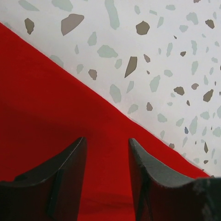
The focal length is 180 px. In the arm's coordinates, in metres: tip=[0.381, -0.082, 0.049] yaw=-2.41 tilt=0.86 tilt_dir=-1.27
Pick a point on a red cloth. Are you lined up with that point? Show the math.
Red cloth: pixel (35, 120)
Spot straight below the gripper: (92, 133)
Error right in the image ~ -0.053 m
Error up in the image ~ 0.016 m
Image right, in the arm's axes = (cos(yaw), sin(yaw)) = (cos(-2.41), sin(-2.41)) = (-0.744, -0.668)
Image up, in the arm's axes = (-sin(yaw), cos(yaw)) = (0.668, -0.744)
Move = error right * image right + error up * image up = -0.053 * (-0.744, -0.668) + 0.016 * (0.668, -0.744) = (0.050, 0.024) m
Target = tip + move = (0.381, -0.082) + (0.050, 0.024) = (0.431, -0.058) m
Length of the move = sqrt(0.050**2 + 0.024**2) = 0.055 m
Lined up (within 0.02 m)? 0.055 >= 0.02, so no
